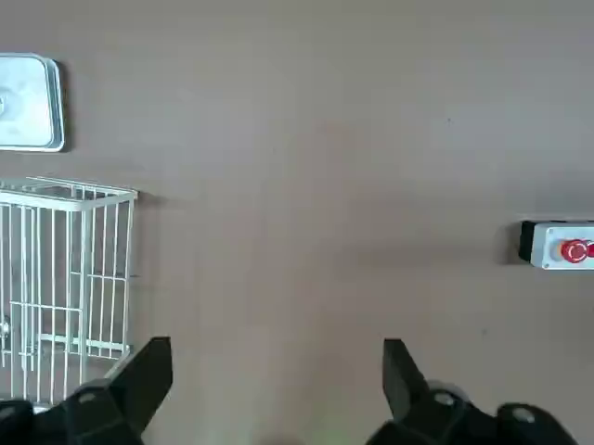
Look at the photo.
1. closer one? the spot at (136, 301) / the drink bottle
not found
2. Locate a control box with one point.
(560, 247)
